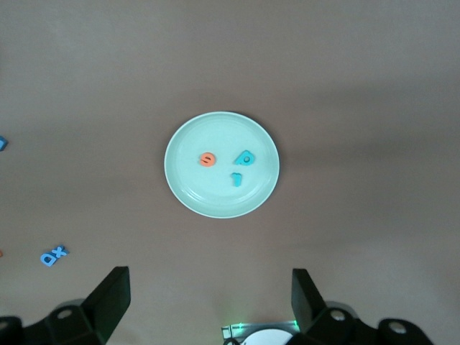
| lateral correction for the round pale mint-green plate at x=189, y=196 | left |
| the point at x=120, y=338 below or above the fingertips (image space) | below |
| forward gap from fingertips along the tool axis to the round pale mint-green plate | 14in |
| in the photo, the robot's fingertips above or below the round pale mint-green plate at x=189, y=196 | below |
